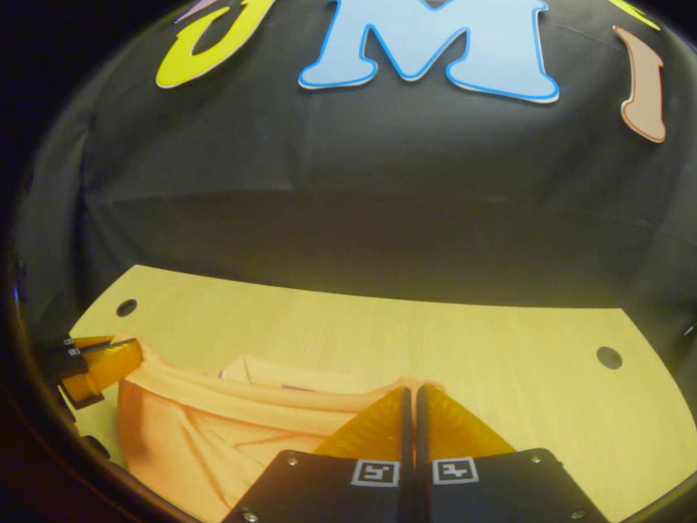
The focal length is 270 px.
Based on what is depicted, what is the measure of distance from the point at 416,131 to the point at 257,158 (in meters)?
0.231

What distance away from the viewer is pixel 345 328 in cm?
35.1

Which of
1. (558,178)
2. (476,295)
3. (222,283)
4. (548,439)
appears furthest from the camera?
(222,283)

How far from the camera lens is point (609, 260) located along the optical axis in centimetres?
29.7

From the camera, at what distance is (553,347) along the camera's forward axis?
0.908 feet

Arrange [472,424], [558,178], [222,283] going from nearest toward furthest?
[472,424] → [558,178] → [222,283]

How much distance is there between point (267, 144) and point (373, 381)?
1.250 ft

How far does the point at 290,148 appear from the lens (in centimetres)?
34.2

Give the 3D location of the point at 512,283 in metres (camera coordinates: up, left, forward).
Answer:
(-0.039, -0.261, 0.366)

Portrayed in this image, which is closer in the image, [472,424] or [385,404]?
[472,424]

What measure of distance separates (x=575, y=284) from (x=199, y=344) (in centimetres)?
61.7

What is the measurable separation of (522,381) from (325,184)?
0.389 meters

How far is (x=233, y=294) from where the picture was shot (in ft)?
1.389

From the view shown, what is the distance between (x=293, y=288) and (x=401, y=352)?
219mm

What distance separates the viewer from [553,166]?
0.873ft

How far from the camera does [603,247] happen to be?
0.292m

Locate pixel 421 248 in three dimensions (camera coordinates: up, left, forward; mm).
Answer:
(22, -105, 371)

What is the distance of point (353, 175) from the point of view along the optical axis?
0.342 meters

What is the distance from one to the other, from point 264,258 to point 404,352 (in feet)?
0.916

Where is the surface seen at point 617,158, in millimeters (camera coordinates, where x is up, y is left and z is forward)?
(197, -391, 216)

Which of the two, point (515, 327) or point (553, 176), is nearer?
point (553, 176)

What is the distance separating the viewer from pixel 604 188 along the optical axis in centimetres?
24.9
